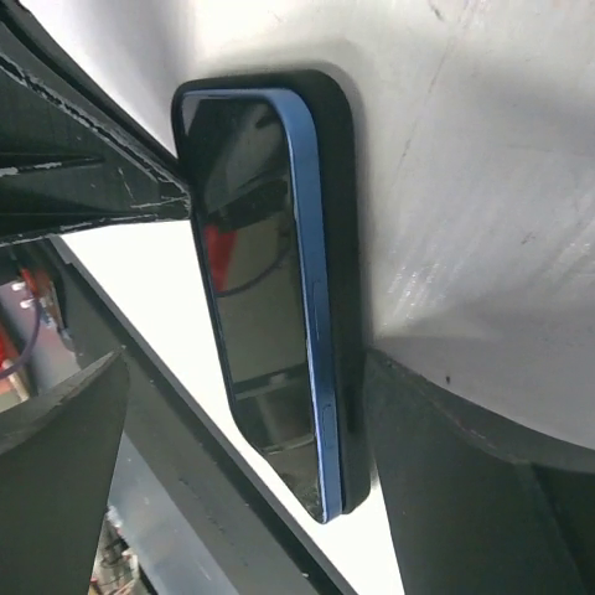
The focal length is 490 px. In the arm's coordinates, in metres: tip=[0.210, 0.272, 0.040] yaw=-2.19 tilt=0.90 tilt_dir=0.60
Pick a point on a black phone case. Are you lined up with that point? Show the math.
Black phone case: at (317, 89)
Spot straight below the gripper: (273, 344)
Gap right in the image ~ 0.001 m
Gap up in the image ~ 0.076 m
Image right, in the arm's axes = (cos(yaw), sin(yaw)) = (cos(-2.19), sin(-2.19)) = (-0.580, -0.814)
Image up, in the arm's axes = (-sin(yaw), cos(yaw)) = (0.814, -0.580)
Move = gap right * image right + gap up * image up = 0.001 * (-0.580, -0.814) + 0.076 * (0.814, -0.580) = (0.061, -0.045) m
Target = tip + move = (0.210, 0.272) + (0.061, -0.045) = (0.271, 0.227) m
Distance to move = sqrt(0.061**2 + (-0.045)**2) = 0.076 m
Lined up (within 0.02 m)? 0.076 >= 0.02, so no
